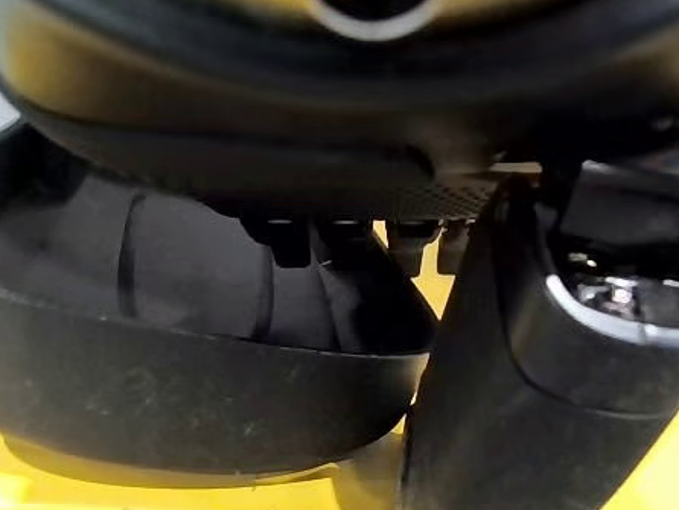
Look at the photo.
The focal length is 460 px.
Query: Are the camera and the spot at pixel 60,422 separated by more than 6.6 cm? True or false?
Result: True.
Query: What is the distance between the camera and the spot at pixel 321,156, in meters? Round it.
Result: 0.06 m.
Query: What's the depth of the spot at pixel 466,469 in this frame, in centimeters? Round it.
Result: 7 cm.
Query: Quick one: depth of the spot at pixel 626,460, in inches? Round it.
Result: 2 in.
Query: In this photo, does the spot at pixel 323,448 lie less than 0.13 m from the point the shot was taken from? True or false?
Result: True.
